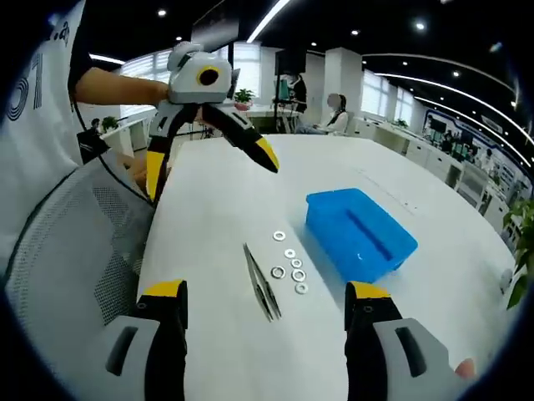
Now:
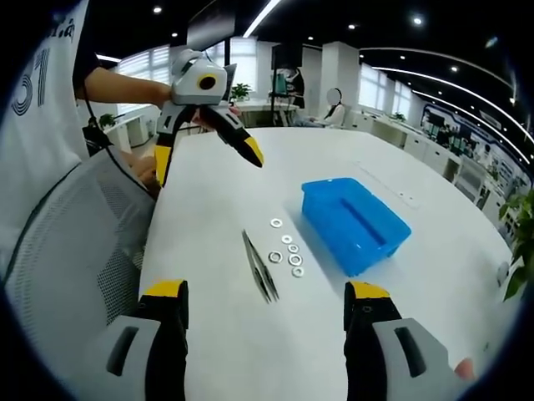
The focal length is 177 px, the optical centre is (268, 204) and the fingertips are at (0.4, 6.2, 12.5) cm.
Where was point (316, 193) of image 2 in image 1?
[321, 204]
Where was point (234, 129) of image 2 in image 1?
[243, 130]
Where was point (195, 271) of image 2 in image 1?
[195, 283]
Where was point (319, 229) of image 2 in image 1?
[324, 242]
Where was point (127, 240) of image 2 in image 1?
[125, 247]
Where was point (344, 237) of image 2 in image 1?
[349, 250]
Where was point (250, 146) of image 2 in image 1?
[263, 149]
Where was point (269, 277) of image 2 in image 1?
[271, 293]
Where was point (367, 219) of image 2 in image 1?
[373, 231]
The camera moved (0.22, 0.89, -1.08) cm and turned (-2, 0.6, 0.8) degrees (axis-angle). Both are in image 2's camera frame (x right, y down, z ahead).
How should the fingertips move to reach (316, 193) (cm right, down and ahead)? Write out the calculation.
In image 1: (321, 204)
Lens distortion: small
With the camera's turn undone = (321, 204) rotated by (2, -0.6, -0.8) degrees = (319, 197)
Disparity in y = 197 - 193 = 4 px, too small to triangulate
Depth by eye: about 30.6 cm
Right of the camera: about 8.5 cm
Down from the camera: about -2.0 cm
Offset = (right, down, depth) - fingertips = (8.5, -2.0, 30.6) - (0.4, 6.2, 12.5) = (8.1, -8.2, 18.1) cm
Between the fingers? no
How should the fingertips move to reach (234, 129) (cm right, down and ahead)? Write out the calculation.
In image 1: (243, 130)
Lens distortion: small
With the camera's turn undone = (243, 130) rotated by (2, -0.6, -0.8) degrees = (240, 123)
Disparity in x = 240 - 234 = 6 px, too small to triangulate
Depth by eye: about 24.0 cm
Right of the camera: about -4.9 cm
Down from the camera: about -10.9 cm
Offset = (right, down, depth) - fingertips = (-4.9, -10.9, 24.0) - (0.4, 6.2, 12.5) = (-5.3, -17.1, 11.5) cm
Between the fingers? no
